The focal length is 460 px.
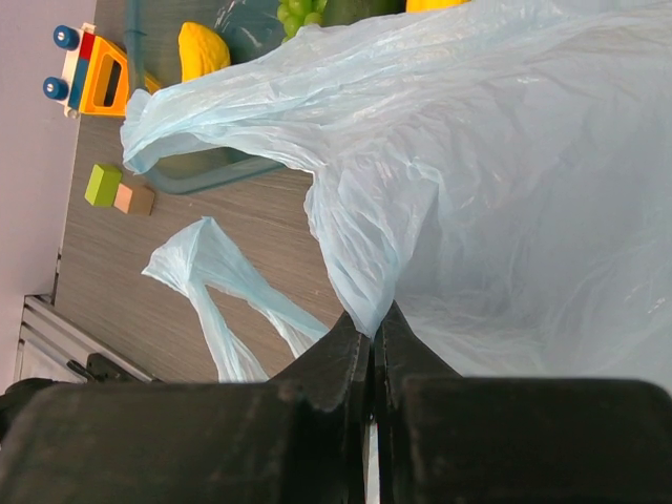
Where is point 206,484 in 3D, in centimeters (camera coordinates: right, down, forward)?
(-0.9, 1.6, 3.1)

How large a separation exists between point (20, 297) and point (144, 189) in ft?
1.211

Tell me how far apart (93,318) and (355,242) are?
62.8 centimetres

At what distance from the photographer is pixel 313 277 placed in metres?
0.435

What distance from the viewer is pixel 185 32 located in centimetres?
47.0

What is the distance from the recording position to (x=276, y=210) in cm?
46.3

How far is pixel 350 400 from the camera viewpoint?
70 mm

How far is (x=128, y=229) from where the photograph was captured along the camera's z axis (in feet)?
2.002

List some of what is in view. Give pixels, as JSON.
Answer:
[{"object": "plastic bag", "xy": [586, 189]}]

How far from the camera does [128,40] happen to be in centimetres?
46.5

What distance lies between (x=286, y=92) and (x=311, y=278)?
0.263 meters

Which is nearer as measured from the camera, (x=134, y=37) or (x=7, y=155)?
(x=134, y=37)

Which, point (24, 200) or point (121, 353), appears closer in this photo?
point (121, 353)

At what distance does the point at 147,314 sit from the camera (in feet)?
1.929

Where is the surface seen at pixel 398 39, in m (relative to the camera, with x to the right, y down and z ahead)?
(0.026, -0.087, 0.183)

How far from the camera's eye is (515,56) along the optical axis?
190mm

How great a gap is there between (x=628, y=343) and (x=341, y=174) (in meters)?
0.218
